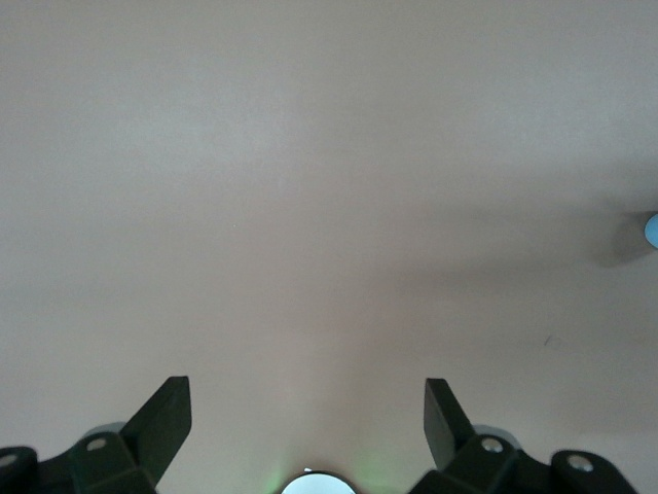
depth to the table at (309,386) ... 67.0 centimetres
point (586,334) distance to camera ... 63.6 centimetres
distance point (513,457) to the table at (309,386) ... 60.1 centimetres
depth reading for point (211,67) ... 56.6 centimetres
point (513,457) depth from viewpoint ... 10.0 centimetres
depth at point (207,384) ... 67.4 centimetres
distance camera to point (104,269) ... 63.6 centimetres
